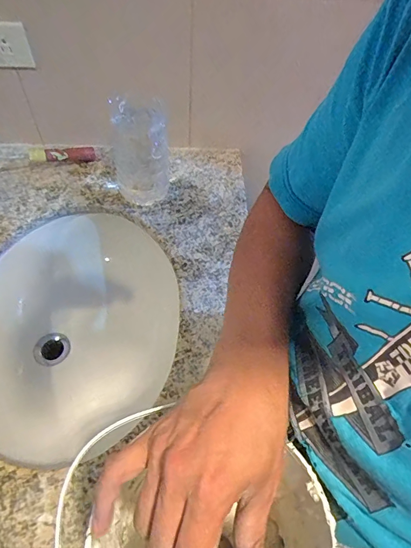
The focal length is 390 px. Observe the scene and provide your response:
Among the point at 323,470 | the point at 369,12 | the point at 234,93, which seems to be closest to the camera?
the point at 323,470

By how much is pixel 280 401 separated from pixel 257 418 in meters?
0.022

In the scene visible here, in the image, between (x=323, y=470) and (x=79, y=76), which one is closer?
(x=323, y=470)

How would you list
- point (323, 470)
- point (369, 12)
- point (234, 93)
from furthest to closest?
point (234, 93)
point (369, 12)
point (323, 470)

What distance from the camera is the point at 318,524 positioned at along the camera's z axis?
283mm

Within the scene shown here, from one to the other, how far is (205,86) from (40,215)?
378 mm

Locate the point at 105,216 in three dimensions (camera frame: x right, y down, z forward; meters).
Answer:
(-0.189, -0.110, 0.729)

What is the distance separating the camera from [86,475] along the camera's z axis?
1.527 ft

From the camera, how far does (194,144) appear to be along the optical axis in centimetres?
79.9

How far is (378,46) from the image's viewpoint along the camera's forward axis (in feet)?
0.824

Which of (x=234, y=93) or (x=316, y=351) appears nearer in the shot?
(x=316, y=351)

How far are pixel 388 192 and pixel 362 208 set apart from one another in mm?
23

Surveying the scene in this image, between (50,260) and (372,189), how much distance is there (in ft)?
1.979

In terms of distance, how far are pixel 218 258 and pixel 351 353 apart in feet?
1.321

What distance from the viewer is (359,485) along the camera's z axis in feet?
0.894

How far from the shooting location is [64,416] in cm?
61.2

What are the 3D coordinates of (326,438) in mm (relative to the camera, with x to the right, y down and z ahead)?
(91, 125, 292)

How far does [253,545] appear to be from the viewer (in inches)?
9.55

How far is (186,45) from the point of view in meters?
0.631

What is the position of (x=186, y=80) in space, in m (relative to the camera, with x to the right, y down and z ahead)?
(-0.032, -0.336, 0.670)

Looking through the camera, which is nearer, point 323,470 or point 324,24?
point 323,470

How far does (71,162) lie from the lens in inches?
29.17

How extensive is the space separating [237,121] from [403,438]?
2.287 feet
